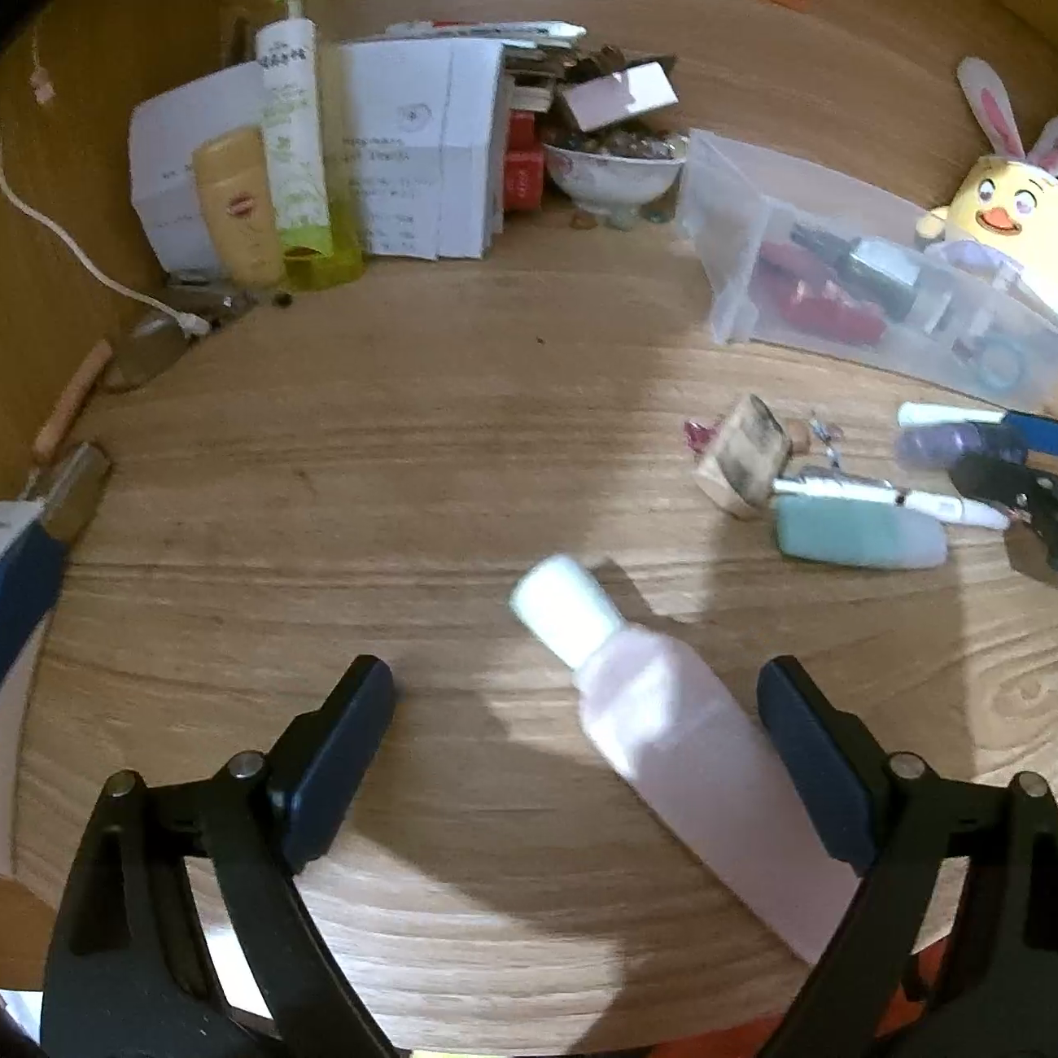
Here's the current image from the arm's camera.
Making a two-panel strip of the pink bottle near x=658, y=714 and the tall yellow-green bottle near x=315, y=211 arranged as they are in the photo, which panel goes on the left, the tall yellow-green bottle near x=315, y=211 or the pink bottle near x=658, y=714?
the tall yellow-green bottle

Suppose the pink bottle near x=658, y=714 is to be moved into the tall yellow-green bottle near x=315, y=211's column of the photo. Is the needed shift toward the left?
yes

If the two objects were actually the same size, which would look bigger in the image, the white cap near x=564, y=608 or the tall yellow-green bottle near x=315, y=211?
the white cap

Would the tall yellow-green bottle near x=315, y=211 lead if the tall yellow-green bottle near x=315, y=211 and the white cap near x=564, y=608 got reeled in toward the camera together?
no

